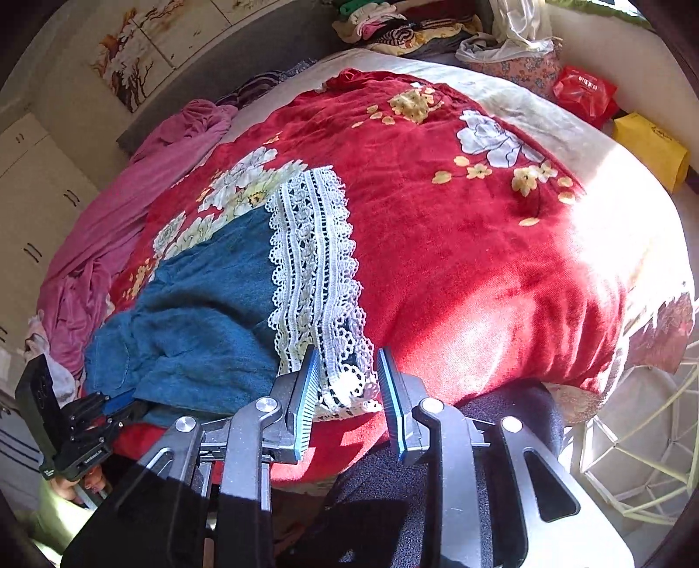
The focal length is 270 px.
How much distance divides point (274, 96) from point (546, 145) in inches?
50.11

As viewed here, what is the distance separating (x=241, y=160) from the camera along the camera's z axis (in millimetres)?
467

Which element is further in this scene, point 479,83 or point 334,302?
point 479,83

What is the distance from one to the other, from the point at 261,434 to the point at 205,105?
1563mm

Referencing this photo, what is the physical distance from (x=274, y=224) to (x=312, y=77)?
1.15 m

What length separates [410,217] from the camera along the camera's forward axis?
182 millimetres

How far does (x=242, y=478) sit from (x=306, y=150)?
0.40 m

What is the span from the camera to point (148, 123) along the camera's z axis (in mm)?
1508

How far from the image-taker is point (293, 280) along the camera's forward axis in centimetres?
19.6

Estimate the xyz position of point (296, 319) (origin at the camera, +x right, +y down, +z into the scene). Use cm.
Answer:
(-3.4, 2.1, 17.9)

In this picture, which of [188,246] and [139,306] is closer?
[139,306]

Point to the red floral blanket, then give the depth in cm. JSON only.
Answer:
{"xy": [459, 245], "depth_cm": 15.6}

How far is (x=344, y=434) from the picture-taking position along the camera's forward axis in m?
0.14

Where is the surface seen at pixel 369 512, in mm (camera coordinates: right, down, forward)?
(13, 126, 110)

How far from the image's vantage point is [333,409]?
0.14 m

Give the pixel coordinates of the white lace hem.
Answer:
[315,262]

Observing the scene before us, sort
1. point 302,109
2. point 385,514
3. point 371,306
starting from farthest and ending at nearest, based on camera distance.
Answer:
point 302,109 > point 371,306 > point 385,514

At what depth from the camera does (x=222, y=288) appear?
8.75 inches

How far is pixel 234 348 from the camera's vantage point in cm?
19.0
